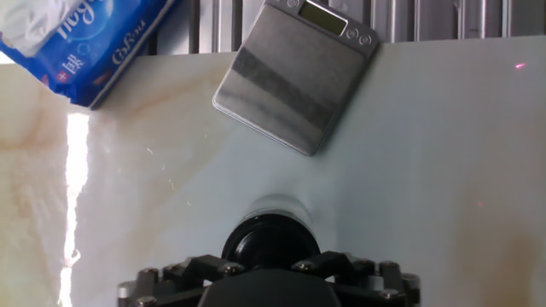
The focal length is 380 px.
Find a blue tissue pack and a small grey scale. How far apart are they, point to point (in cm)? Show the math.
Blue tissue pack: pixel (78, 64), depth ≈ 31.7 cm
Small grey scale: pixel (302, 60), depth ≈ 33.8 cm
Offset in the image plane ≈ 18.5 cm
Depth offset = 33.8 - 31.7 = 2.1 cm
Total distance = √(offset in the image plane² + depth offset²) = √(18.5² + 2.1²) = 18.6 cm
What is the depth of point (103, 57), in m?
0.32
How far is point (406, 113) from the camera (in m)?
0.35
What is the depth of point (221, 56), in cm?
35.6
